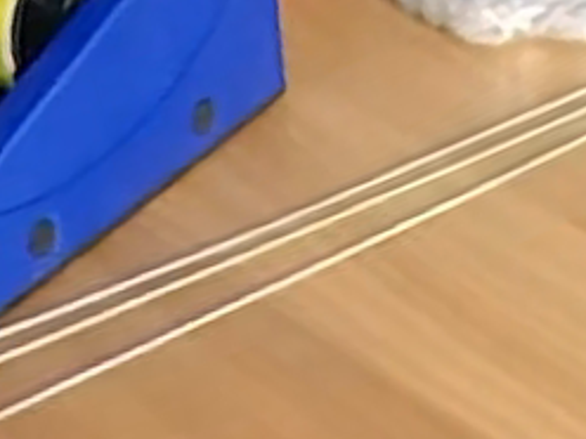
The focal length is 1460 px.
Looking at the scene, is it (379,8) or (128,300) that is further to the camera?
(379,8)

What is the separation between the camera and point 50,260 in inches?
21.65

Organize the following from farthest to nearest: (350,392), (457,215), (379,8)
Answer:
(379,8)
(457,215)
(350,392)

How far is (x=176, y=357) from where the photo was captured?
20.87 inches

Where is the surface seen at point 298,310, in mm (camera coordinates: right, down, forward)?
(2, 34, 545)

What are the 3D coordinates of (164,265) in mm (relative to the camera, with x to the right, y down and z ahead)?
(-49, 18, 559)

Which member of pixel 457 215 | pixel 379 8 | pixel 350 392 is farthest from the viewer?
pixel 379 8

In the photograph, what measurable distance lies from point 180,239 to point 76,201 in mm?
46

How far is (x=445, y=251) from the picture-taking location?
0.57m

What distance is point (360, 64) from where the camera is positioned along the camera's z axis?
671mm

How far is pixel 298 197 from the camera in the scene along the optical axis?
1.932 ft

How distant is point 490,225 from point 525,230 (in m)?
0.01

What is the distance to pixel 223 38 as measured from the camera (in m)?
0.57

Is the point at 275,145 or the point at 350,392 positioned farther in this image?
the point at 275,145

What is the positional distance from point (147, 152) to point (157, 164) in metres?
0.01

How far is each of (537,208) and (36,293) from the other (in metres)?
0.20

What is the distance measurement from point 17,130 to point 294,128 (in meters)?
0.15

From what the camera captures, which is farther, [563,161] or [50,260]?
[563,161]

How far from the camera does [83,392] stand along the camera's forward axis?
0.52 meters

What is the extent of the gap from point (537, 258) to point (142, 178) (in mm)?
156

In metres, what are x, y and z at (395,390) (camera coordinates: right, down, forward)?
(0.036, 0.060, 0.512)

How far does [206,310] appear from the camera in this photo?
0.55 m

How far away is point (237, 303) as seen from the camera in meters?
0.55
